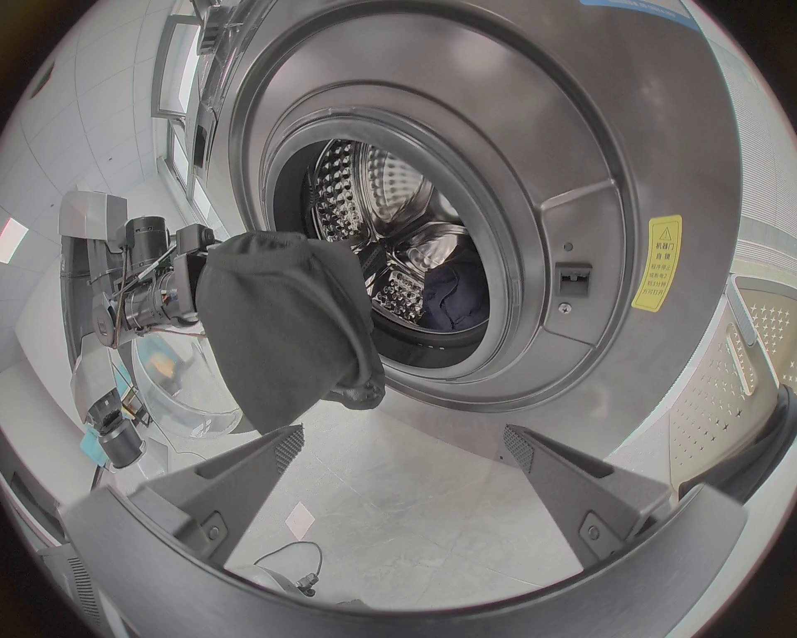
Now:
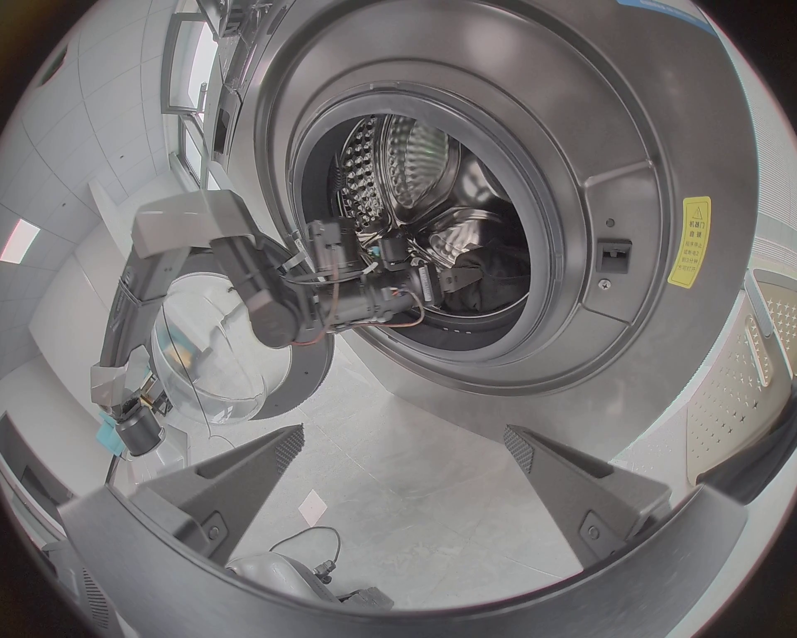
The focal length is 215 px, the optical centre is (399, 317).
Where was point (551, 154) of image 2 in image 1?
[505, 177]
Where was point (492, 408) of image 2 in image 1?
[467, 422]
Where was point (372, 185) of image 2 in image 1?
[352, 198]
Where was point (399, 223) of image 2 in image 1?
[378, 237]
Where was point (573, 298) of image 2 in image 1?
[534, 321]
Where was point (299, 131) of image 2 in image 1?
[269, 151]
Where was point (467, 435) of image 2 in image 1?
[447, 448]
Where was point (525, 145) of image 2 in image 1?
[478, 169]
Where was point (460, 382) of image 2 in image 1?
[434, 397]
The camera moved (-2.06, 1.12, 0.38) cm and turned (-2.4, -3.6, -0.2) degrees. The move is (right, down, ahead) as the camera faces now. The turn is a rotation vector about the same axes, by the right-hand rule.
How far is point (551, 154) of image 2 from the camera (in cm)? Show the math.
Match in image 1: (505, 177)
Lens distortion: too large to triangulate
Depth ≈ 8.2 cm
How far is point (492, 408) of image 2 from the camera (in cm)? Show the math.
Match in image 1: (467, 422)
Lens distortion: too large to triangulate
Depth ≈ 31.7 cm
